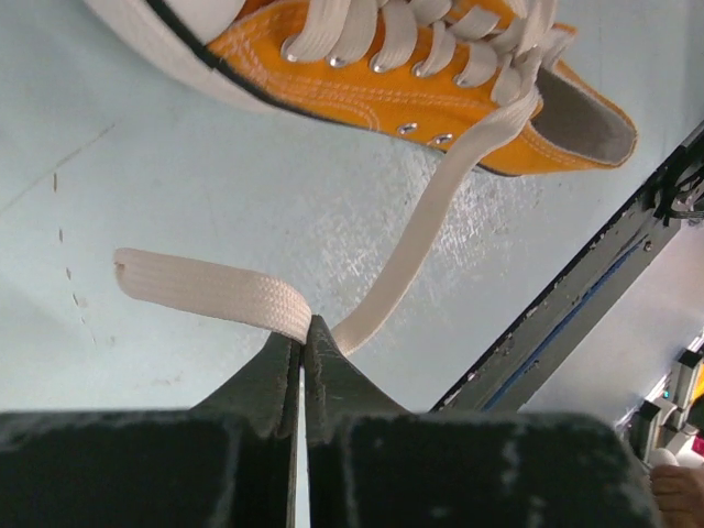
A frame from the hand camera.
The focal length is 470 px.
jaw tips to the shoe at pixel [356, 63] forward along the gripper's axis: 2.6 inches.
sideways move to the shoe at pixel [356, 63]: 0.7 inches right.
